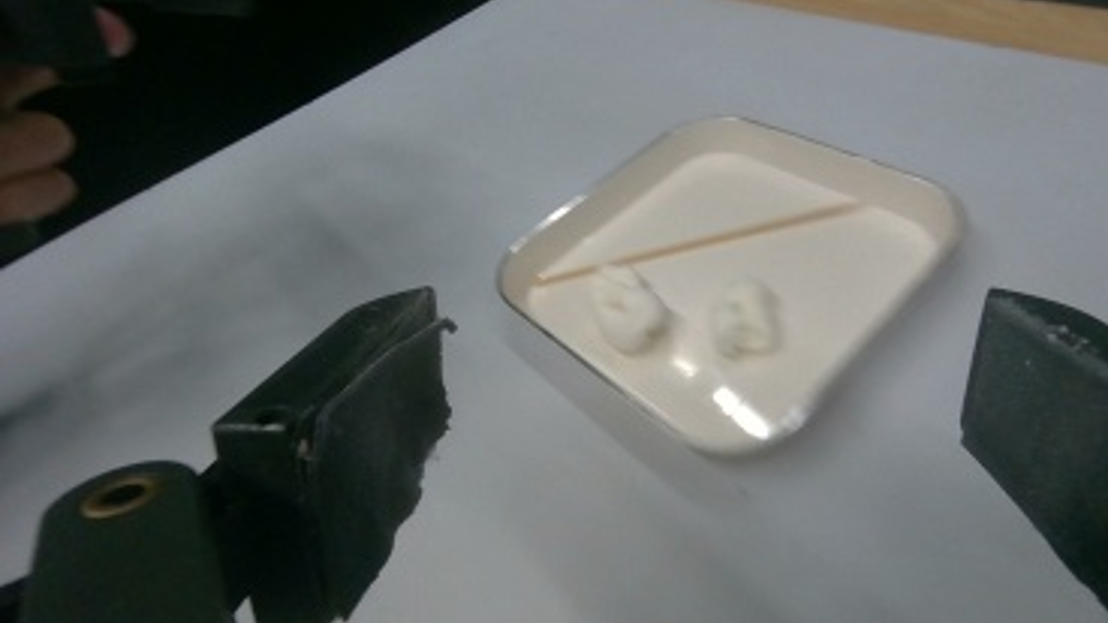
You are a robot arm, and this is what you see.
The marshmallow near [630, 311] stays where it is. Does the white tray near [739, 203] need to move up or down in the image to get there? Down
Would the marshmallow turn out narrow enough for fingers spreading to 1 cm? No
